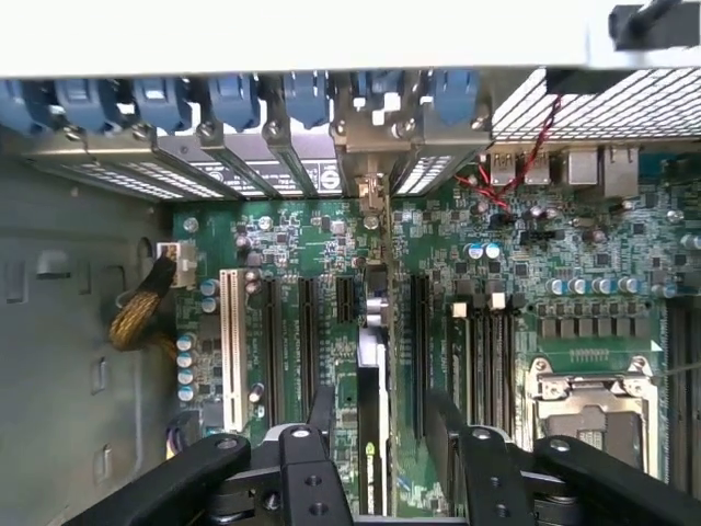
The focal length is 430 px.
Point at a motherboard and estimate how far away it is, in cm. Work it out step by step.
Position in the image: (531, 300)
Opposite edges: (178, 373), (674, 321)
Apparent span = √((674 - 178)² + (373 - 321)²) = 499 px
Physical span ≈ 27.4 cm
Depth = focal length × physical span / apparent span = 430 × 27.4 / 499 = 23.6 cm
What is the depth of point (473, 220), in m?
0.24
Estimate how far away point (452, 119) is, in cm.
12.2
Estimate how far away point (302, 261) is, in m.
0.24
